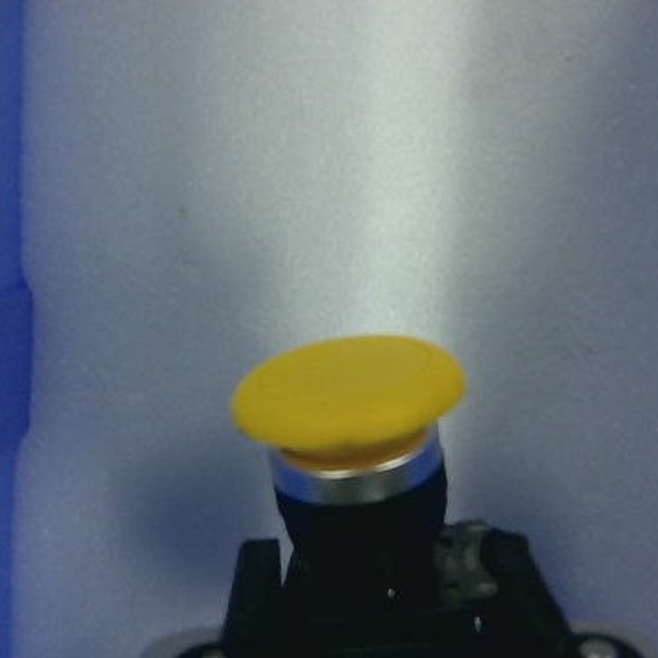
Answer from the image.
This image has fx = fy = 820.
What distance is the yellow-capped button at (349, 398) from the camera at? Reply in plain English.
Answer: Along the camera's viewing axis, the yellow-capped button at (349, 398) is 14.4 centimeters out.
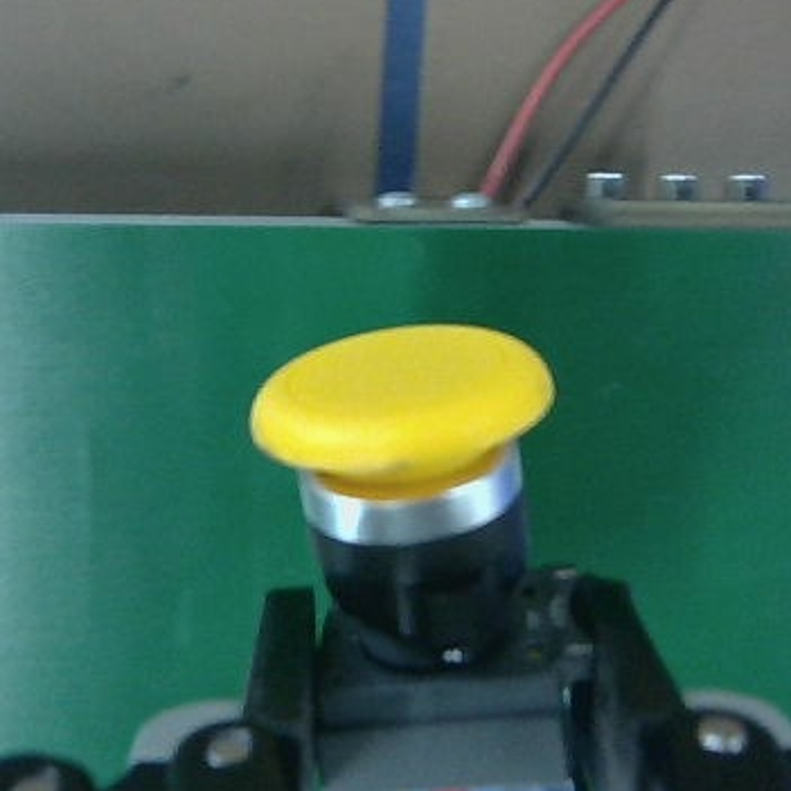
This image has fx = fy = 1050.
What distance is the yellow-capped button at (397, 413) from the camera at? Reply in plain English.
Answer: Along the camera's viewing axis, the yellow-capped button at (397, 413) is 14.4 centimeters out.
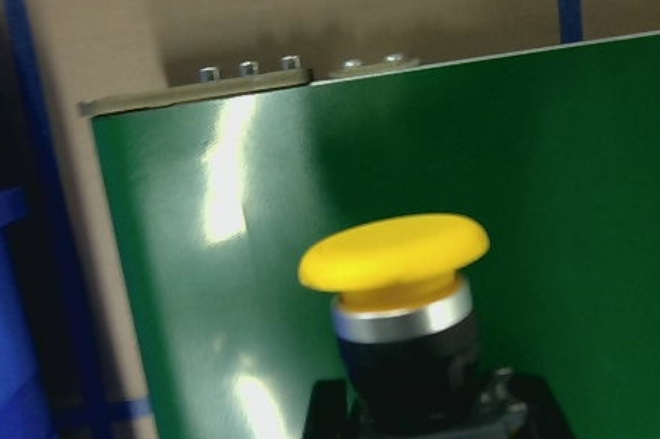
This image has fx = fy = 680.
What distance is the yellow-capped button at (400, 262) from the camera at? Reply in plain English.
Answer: Along the camera's viewing axis, the yellow-capped button at (400, 262) is 15.1 centimeters out.
